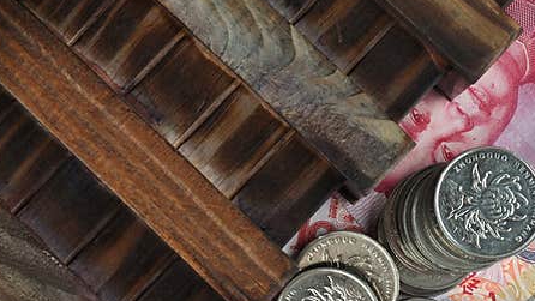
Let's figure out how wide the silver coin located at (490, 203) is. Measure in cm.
Approximately 2.5 cm.

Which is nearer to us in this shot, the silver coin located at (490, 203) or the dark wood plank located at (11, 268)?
the dark wood plank

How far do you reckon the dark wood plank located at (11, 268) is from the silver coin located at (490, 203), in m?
Just about 0.111 m.

